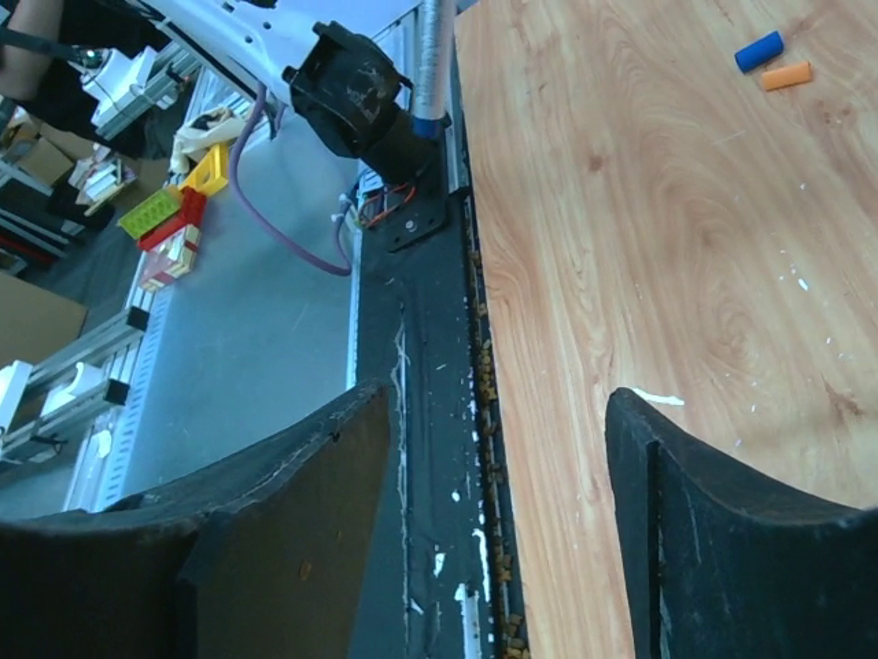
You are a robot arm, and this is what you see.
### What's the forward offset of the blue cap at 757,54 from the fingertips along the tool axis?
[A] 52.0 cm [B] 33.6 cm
B

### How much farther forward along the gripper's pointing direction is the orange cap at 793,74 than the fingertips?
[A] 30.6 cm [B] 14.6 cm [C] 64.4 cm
A

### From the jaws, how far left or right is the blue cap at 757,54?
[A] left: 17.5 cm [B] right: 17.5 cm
B

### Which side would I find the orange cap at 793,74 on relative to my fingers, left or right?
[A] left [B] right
B

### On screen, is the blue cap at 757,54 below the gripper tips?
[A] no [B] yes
A

